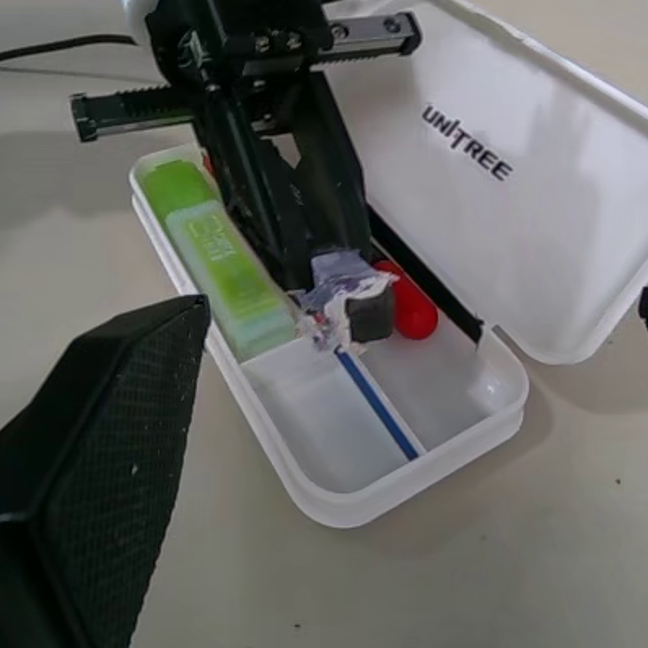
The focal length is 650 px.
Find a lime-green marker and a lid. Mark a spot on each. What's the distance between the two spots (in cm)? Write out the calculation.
Lime-green marker: pixel (217, 262), depth ≈ 25.3 cm
Lid: pixel (547, 194), depth ≈ 22.1 cm
Offset in the image plane ≈ 12.3 cm
Depth offset = 25.3 - 22.1 = 3.2 cm
Total distance = √(offset in the image plane² + depth offset²) = √(12.3² + 3.2²) = 12.7 cm
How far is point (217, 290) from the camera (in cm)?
24.4
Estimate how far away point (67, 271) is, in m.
0.269
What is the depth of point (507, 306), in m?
0.229
